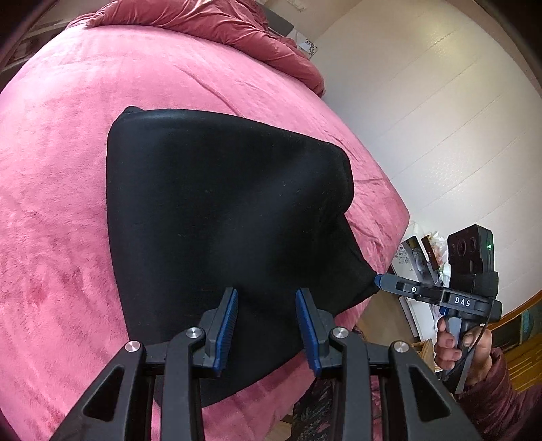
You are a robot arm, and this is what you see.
Operator: Is the distance from the camera to pixel (417, 127) smaller than the distance from the camera to pixel (408, 311)? Answer yes or no.
Robot: yes
Operator: How much distance lies between pixel (243, 378) and pixel (417, 127), point to point in centimeters? Roughly is fine.
Robot: 204 cm
Operator: I want to know how far pixel (408, 311) is from pixel (326, 129). In centimeters, please. Roughly is fine.
Robot: 178 cm
Operator: What is the distance between the camera and pixel (276, 158) in centimeters? Roughly is fine.
Robot: 19 cm
Operator: What's farther from the viewpoint: pixel (182, 322) or pixel (326, 129)?
Robot: pixel (326, 129)
